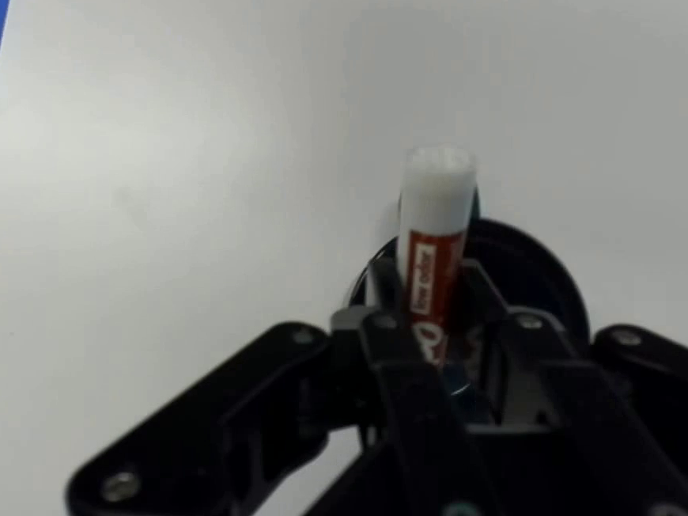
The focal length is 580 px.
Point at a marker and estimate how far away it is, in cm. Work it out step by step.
Location: (440, 174)
Edge pixels: (397, 247), (461, 258)
Size in the image = sqrt((461 - 397)**2 + (258 - 247)**2) = 65 px
True size ~ 1.8 cm
Depth = focal length * true size / size in the image = 580 * 1.8 / 65 = 16.1 cm
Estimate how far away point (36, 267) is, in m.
0.327
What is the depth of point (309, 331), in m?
0.122
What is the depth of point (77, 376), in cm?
32.1
